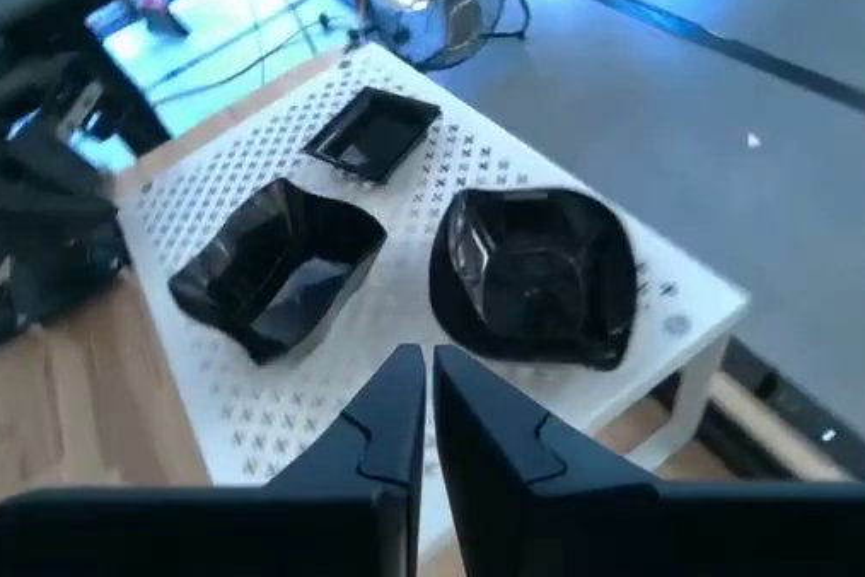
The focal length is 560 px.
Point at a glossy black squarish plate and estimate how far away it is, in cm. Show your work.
Pixel: (265, 285)
Endpoints: (227, 331), (329, 199)
Size in pixels = sqrt((329 - 227)^2 + (331 - 199)^2) = 167 px
Actual size: about 8.6 cm
Depth = focal length * actual size / size in pixels = 560 * 8.6 / 167 = 28.8 cm
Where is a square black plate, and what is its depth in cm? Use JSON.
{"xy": [376, 132], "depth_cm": 35.2}
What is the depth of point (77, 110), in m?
0.370
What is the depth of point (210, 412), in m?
0.265
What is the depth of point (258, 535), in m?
0.036
